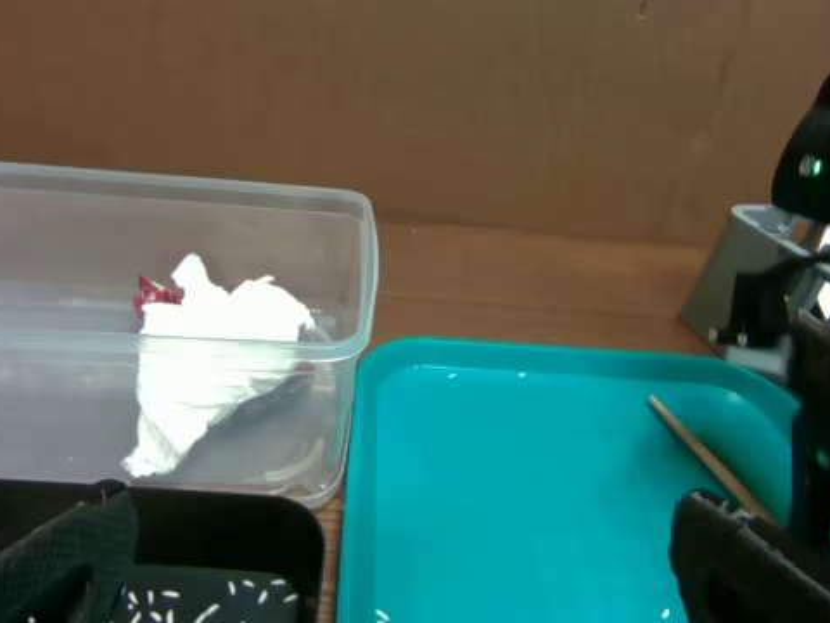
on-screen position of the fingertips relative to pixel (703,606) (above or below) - Above
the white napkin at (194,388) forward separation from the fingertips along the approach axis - 174 mm
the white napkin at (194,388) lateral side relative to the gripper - Left
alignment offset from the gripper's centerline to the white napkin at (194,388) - Left by 110 mm, then down by 92 mm
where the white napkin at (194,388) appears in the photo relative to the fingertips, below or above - Above
